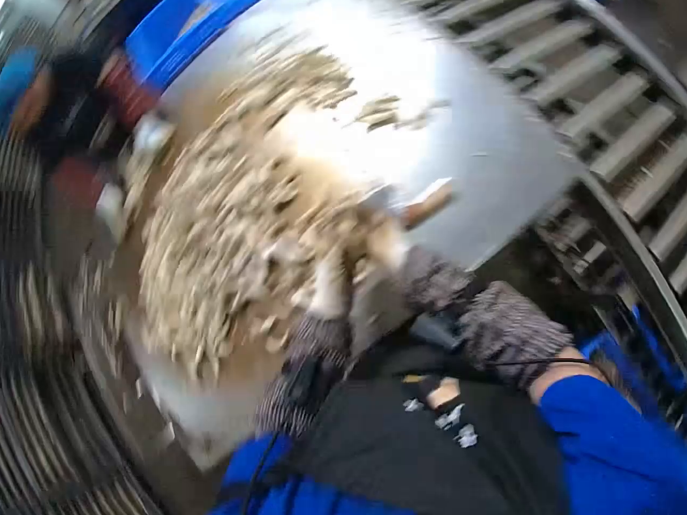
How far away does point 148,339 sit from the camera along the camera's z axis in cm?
81.6

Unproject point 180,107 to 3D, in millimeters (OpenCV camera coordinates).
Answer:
(-572, -481, 915)

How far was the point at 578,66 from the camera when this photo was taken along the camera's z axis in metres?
0.632

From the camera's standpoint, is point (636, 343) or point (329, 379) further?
point (636, 343)

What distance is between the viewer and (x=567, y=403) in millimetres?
253

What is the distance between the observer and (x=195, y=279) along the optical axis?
76.0cm

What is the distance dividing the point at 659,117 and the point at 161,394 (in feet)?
5.472

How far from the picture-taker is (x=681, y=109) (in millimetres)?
485

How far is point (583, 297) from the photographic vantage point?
96.9 centimetres

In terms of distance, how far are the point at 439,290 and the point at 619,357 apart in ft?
3.667

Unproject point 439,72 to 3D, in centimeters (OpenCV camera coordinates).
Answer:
(22.2, -47.3, 71.2)

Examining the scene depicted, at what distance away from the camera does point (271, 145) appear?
30.21 inches

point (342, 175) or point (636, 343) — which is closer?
point (342, 175)

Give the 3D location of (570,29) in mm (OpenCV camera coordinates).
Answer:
(627, -699, 621)

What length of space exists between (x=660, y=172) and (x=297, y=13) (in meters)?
1.205

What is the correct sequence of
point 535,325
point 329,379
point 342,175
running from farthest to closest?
point 342,175 > point 329,379 > point 535,325

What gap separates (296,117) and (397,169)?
29.3 centimetres

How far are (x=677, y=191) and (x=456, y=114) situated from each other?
0.652 metres

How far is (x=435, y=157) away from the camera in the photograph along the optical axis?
0.680 meters

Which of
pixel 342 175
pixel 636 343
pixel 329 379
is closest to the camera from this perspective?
pixel 329 379

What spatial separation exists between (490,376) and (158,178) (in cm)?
107.4

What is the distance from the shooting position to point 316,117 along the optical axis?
29.45 inches

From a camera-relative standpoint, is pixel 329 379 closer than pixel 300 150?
Yes
